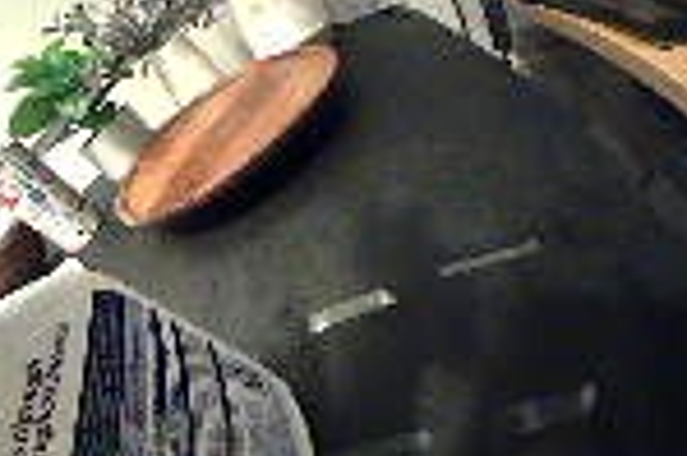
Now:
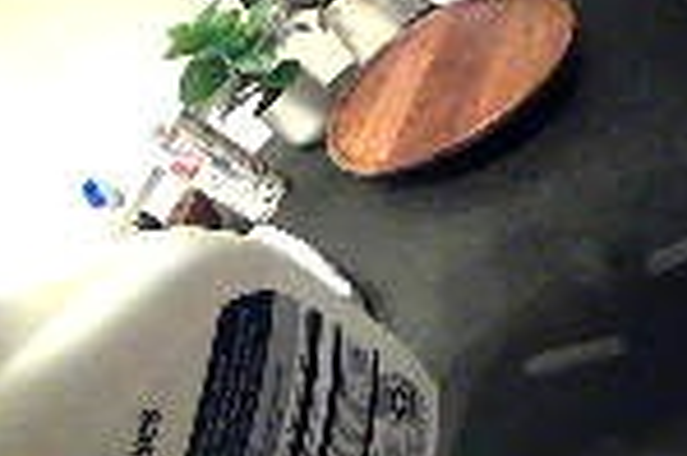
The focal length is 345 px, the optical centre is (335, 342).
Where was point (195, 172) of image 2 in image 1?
[15, 204]
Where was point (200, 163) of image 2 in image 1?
[19, 196]
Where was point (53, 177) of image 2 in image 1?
out of view
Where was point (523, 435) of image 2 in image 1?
out of view
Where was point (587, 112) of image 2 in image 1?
[325, 168]
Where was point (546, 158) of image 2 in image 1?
[273, 214]
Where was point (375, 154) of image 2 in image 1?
[145, 204]
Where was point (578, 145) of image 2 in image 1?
[303, 201]
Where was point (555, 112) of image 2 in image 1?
[300, 169]
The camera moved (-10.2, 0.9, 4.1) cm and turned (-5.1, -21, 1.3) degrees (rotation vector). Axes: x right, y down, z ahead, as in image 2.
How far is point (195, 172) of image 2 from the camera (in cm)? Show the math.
Same point in image 1: (15, 204)
Lens distortion: too large to triangulate
Depth ≈ 39.1 cm
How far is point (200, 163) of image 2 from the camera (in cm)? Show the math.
Same point in image 1: (19, 196)
Lens distortion: too large to triangulate
Depth ≈ 38.0 cm
